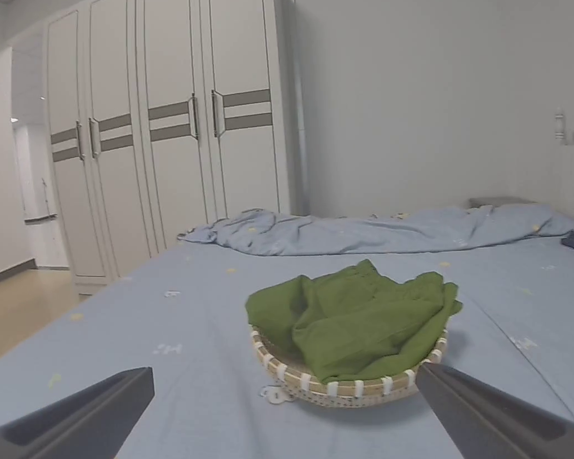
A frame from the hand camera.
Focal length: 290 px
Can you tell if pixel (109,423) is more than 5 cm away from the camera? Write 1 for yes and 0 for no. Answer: 1
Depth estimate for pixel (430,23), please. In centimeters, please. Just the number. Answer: 156.9
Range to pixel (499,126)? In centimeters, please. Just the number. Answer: 166.7
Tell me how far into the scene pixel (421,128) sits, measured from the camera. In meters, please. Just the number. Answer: 1.745
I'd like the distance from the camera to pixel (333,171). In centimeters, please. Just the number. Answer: 188.8
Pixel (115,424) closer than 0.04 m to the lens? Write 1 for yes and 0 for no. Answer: 0
